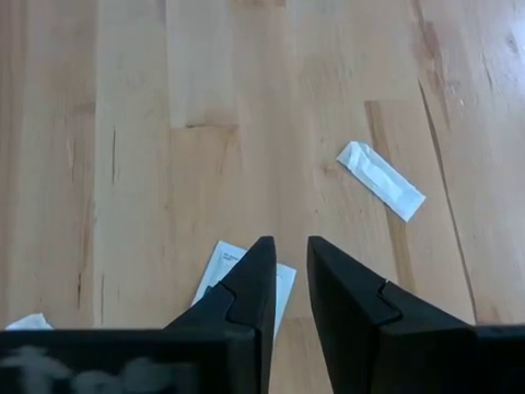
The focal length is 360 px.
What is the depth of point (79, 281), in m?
0.197
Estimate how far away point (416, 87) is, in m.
0.252
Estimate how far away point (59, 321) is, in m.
0.191
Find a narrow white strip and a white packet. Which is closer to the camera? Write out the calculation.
Narrow white strip: pixel (382, 178), depth: about 23.1 cm
White packet: pixel (222, 263), depth: about 20.7 cm
Comparison: 20.7 < 23.1
Closer to the camera: white packet
